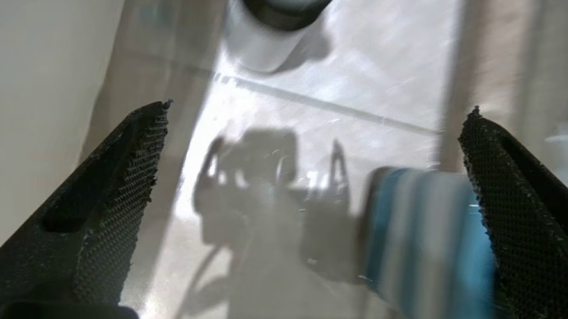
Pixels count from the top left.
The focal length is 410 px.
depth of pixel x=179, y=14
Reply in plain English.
From the viewpoint of this photo, pixel x=179, y=14 is 39 centimetres away.
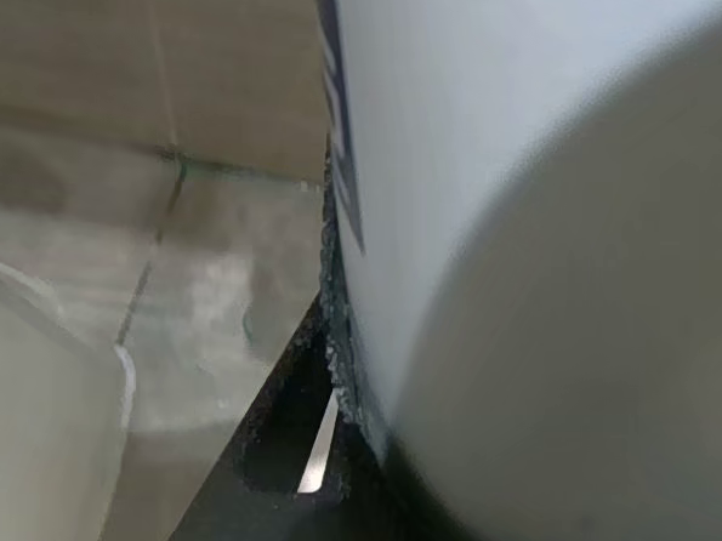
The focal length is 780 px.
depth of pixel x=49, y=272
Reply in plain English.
From the viewpoint of this photo, pixel x=49, y=272 is 51 centimetres away.
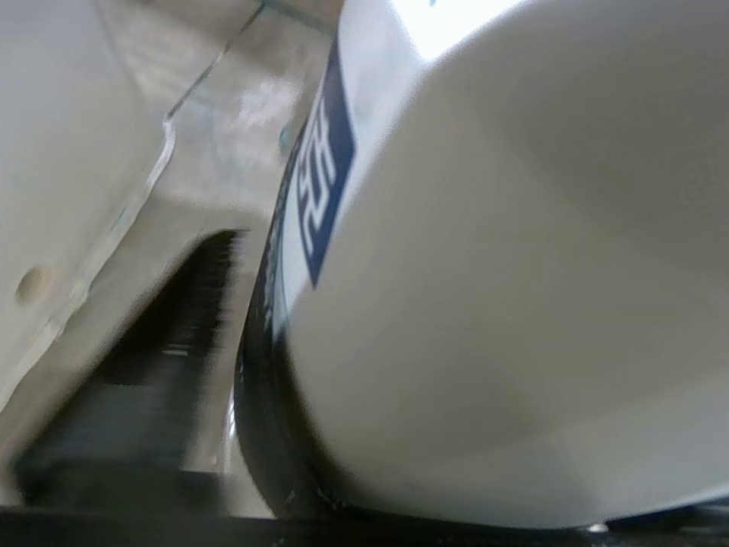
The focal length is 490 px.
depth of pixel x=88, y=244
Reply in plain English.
From the viewpoint of this photo, pixel x=88, y=244 is 25 centimetres away.
